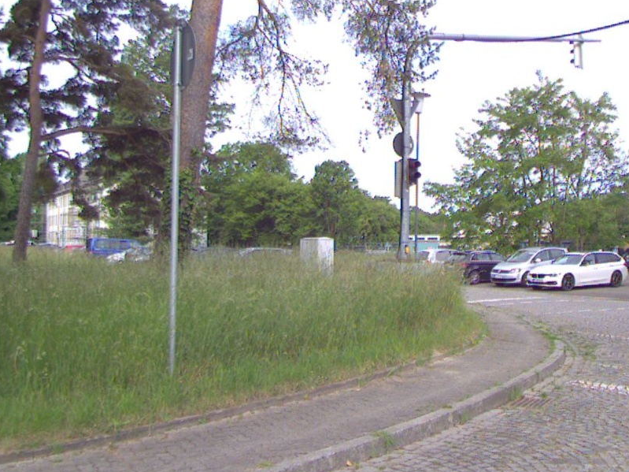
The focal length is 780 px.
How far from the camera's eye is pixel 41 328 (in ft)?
24.8

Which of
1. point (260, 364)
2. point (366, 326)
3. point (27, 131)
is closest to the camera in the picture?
point (260, 364)

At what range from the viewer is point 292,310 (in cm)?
865

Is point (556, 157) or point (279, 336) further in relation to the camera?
point (556, 157)

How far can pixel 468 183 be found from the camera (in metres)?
39.8

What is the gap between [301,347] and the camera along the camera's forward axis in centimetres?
846

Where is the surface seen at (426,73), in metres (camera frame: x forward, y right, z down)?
(15.99, 2.33, -3.24)

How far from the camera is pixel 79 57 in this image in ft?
92.2

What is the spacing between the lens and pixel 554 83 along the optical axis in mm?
40611

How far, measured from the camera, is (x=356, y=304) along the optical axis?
9.84 meters

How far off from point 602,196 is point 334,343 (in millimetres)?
37218

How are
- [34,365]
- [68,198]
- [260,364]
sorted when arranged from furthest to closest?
[68,198] → [260,364] → [34,365]

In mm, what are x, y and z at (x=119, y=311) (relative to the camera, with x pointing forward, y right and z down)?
(7821, -1935, 722)

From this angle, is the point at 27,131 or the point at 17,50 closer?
the point at 27,131

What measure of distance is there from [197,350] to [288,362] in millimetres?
1129

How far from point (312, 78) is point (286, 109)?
795mm

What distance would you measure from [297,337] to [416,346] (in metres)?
1.96

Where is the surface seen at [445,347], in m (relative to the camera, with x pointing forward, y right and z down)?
(10.56, 1.80, 1.46)

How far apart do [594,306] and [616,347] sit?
7.45 metres

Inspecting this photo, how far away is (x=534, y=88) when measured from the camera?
40.0 m

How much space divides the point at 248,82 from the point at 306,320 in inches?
318

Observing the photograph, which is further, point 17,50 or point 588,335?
point 17,50

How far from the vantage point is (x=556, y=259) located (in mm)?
29895
